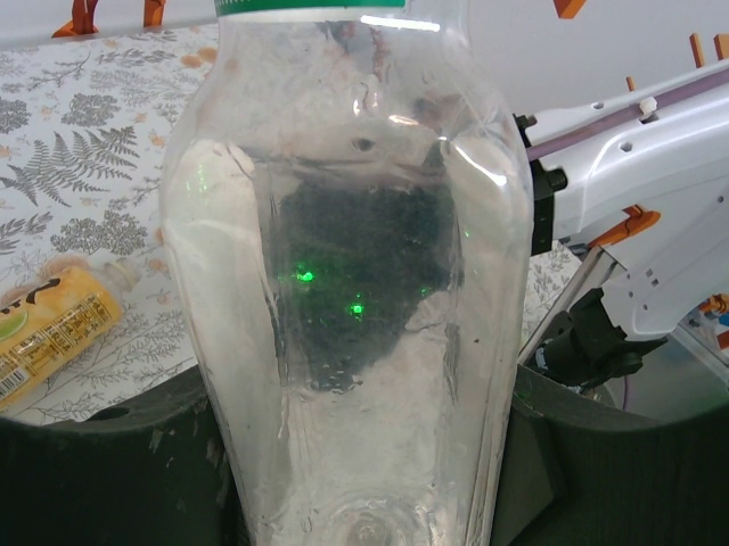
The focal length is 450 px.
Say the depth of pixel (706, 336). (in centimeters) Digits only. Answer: 73.8
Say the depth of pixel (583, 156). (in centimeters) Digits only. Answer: 23.4
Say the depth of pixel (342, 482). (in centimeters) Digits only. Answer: 9.1
